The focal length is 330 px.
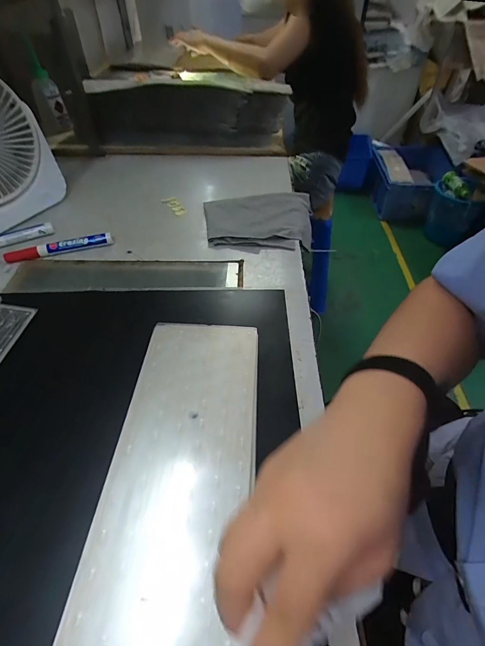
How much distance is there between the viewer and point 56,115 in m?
0.787

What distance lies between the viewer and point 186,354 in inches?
13.55

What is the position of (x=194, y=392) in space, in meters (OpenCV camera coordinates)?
(-0.045, 0.066, 0.317)

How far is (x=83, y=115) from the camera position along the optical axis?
65.9cm

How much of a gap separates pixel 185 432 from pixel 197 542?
0.083 metres

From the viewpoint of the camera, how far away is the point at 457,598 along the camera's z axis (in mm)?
315

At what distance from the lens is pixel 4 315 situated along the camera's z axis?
36.8 centimetres

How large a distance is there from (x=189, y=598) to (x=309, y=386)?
0.188 meters

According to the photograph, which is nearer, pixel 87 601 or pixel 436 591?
pixel 87 601

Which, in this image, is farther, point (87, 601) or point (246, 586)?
point (87, 601)

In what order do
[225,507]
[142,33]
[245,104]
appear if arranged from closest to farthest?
[225,507] < [245,104] < [142,33]

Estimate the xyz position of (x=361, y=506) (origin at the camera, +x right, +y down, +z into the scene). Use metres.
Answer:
(0.057, 0.089, 0.162)

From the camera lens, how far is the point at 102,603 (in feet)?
0.696

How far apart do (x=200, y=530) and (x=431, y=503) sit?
0.902 feet

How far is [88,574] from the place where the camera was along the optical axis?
223 millimetres

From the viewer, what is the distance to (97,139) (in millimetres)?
688

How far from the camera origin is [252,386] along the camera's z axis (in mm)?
316

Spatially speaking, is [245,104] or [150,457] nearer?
[150,457]

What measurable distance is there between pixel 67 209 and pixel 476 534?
0.663 metres

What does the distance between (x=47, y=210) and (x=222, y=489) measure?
0.519m

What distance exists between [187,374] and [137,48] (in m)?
1.932

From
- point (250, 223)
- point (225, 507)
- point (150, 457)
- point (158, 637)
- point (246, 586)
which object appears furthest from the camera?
point (250, 223)

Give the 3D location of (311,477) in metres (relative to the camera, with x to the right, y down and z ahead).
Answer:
(0.037, 0.082, 0.178)
